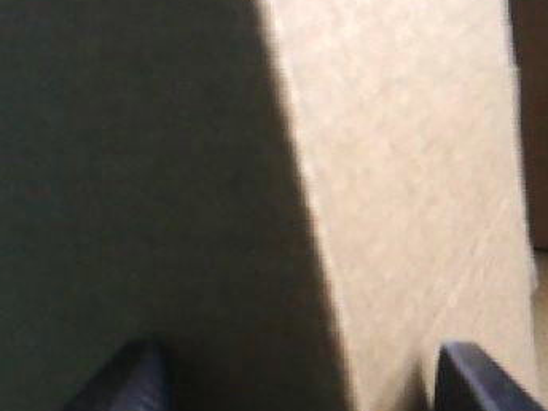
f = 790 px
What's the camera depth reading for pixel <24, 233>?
12.4 cm
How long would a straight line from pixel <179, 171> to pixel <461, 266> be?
6.7 cm
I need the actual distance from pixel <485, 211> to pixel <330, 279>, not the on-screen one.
7.5 cm
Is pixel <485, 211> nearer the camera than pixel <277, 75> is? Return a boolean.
False
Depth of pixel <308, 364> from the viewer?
10.3 cm
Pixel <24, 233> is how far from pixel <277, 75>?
5.6 cm
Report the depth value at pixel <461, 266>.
14.6 cm
